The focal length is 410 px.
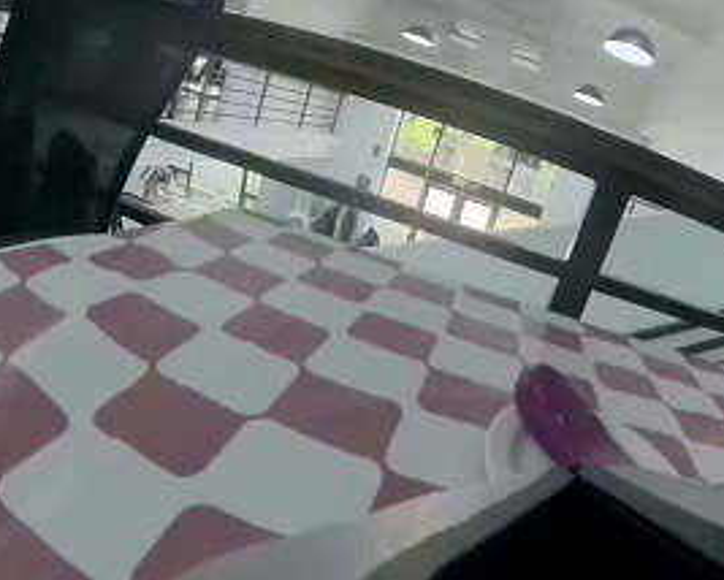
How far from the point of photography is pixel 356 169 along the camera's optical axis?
7.048 metres

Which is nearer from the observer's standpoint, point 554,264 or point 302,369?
point 302,369

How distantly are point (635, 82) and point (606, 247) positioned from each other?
618.4cm

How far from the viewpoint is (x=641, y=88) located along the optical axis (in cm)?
473.0

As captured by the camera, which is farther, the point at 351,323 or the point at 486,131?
the point at 486,131

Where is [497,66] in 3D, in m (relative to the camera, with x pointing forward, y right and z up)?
(5.582, 1.791, 3.436)

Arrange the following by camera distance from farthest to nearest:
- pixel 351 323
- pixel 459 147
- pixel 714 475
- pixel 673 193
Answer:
pixel 459 147
pixel 673 193
pixel 351 323
pixel 714 475

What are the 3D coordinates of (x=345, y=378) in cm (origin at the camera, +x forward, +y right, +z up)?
(36.1, -1.5, -7.3)

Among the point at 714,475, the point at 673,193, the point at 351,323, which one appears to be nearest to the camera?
the point at 714,475

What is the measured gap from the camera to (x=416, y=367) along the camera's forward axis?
393 millimetres

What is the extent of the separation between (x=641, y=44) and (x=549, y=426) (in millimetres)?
4275

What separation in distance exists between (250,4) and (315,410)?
652.9 cm

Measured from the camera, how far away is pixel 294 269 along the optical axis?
1.758 ft

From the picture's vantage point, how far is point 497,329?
494 millimetres

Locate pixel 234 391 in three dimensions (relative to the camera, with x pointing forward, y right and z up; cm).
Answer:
(32.3, -9.5, -7.3)

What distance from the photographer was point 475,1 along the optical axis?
207.02 inches

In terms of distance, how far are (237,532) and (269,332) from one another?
20.6 cm

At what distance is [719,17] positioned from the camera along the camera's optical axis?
9.585 ft

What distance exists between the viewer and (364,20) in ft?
21.110

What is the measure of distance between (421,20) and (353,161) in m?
2.533

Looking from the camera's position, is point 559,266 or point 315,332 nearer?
point 315,332

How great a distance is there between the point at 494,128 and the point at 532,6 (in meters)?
6.013

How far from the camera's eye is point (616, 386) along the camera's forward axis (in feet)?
1.330
